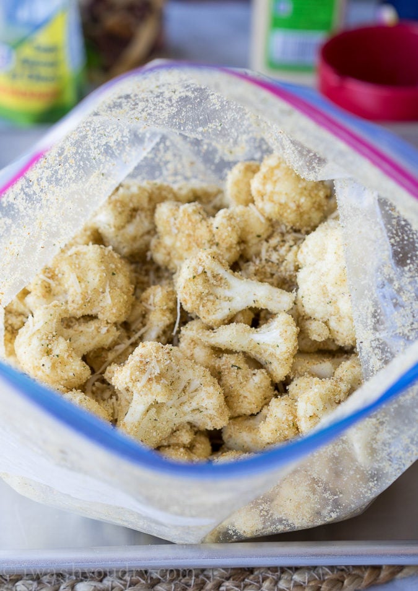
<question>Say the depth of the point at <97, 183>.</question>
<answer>~0.507 m</answer>
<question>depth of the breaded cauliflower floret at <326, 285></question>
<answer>~0.491 m</answer>
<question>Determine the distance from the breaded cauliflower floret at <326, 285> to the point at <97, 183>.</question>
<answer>~0.118 m</answer>
